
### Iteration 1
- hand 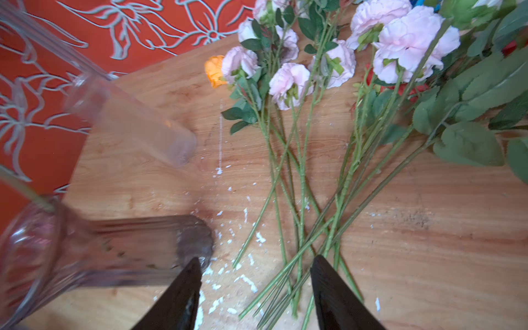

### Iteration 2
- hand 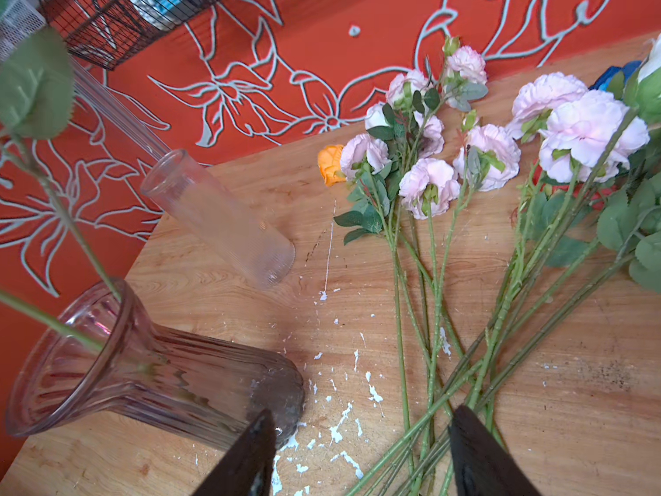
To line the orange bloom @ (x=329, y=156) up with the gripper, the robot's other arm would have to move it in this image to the right.
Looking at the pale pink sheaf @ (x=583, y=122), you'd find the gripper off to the left in this shot.
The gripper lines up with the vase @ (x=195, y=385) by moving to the left.
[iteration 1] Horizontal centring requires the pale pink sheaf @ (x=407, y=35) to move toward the left.
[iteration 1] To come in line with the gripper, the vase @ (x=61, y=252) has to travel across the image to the right.
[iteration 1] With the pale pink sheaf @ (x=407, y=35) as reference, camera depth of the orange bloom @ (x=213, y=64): farther.
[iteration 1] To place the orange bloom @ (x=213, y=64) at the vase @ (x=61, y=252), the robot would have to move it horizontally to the left in the image.
